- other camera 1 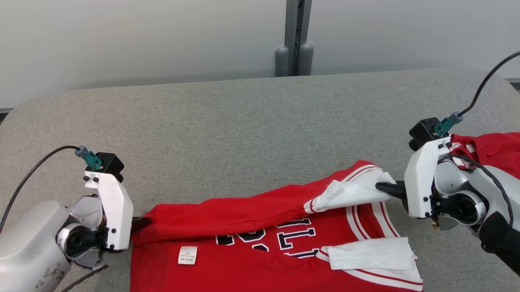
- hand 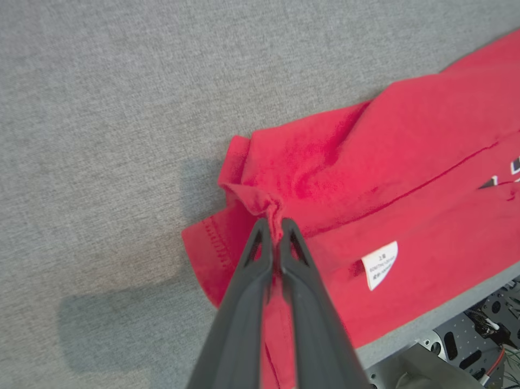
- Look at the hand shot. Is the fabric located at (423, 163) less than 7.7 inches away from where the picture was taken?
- yes
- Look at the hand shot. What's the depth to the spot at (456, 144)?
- 6.2 inches
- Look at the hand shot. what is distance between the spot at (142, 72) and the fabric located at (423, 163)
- 6.5 inches
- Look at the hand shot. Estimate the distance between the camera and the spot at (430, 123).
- 6.0 inches
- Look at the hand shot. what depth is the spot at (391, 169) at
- 6.0 inches
